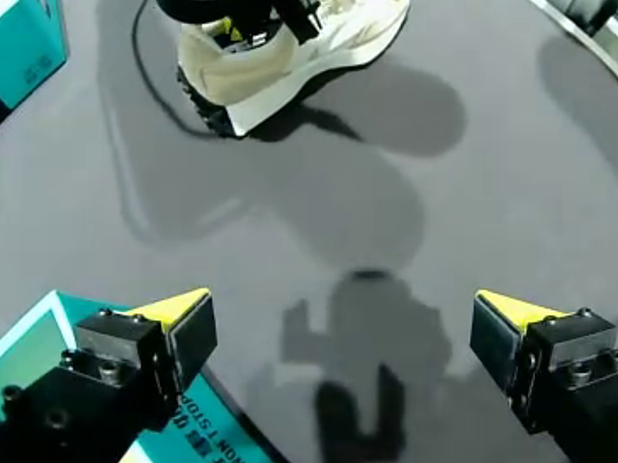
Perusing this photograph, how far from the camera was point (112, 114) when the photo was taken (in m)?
0.369

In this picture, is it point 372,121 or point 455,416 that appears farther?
point 372,121

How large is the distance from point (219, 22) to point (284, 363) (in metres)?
0.294

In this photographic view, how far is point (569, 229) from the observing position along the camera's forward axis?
29.1 cm

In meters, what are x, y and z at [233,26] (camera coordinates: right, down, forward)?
(-0.070, -0.171, 0.267)

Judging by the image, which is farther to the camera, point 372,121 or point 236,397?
point 372,121

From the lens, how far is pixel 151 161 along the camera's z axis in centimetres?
34.7

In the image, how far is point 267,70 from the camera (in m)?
0.288

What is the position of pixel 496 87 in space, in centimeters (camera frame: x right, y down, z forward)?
(20.9, -15.7, 33.8)

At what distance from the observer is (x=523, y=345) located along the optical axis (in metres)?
0.073

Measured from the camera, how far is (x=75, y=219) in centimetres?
33.8

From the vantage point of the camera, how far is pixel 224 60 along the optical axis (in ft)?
0.862

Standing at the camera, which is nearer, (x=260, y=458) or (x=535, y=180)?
(x=260, y=458)

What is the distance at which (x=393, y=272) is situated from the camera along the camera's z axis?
30.0 cm

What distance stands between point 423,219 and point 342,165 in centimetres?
9.0

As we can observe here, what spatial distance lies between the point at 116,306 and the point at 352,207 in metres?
0.247

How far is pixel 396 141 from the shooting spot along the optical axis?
0.330 meters

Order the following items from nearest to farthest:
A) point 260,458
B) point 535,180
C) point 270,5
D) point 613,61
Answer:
point 270,5
point 260,458
point 535,180
point 613,61

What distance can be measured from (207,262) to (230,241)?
2.8 cm

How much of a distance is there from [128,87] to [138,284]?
238 mm

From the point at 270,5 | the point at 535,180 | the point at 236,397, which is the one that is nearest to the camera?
the point at 270,5

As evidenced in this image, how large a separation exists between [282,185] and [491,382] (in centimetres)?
25.9

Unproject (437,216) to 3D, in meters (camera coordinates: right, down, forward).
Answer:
(0.114, -0.012, 0.308)
